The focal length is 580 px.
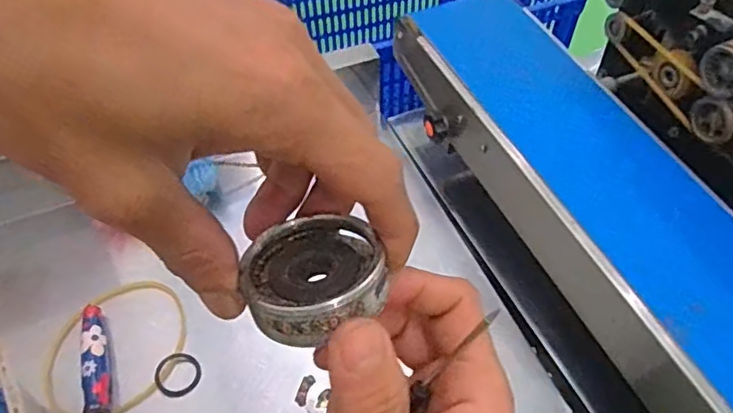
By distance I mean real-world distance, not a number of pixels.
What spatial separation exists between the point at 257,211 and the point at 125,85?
3.35 inches

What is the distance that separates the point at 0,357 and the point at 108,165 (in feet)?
1.458

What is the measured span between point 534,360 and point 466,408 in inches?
16.24

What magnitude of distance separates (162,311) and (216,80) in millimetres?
623

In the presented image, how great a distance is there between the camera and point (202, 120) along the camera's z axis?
149mm

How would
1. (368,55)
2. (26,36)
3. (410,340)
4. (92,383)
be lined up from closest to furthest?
1. (26,36)
2. (410,340)
3. (92,383)
4. (368,55)

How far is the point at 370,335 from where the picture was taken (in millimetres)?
181

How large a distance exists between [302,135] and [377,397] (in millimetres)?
83

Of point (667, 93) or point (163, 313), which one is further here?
point (163, 313)

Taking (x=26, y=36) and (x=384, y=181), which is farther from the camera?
(x=384, y=181)

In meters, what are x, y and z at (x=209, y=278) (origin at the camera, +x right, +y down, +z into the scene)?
(-0.049, 0.023, 0.189)

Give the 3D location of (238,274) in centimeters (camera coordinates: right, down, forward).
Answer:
(-4.2, 2.2, 19.4)

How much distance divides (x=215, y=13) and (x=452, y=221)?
0.560m

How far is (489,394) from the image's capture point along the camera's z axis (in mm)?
209

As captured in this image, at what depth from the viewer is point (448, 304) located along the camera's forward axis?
0.219m

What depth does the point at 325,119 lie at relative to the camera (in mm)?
163

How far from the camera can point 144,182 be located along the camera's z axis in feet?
0.518

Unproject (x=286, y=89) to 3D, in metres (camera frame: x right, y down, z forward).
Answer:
(-0.020, -0.030, 0.152)

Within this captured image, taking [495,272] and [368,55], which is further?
[368,55]

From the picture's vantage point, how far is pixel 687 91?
58.6cm

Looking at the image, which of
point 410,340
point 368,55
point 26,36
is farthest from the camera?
point 368,55

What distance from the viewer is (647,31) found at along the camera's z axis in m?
0.660

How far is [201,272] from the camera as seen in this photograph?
0.612ft
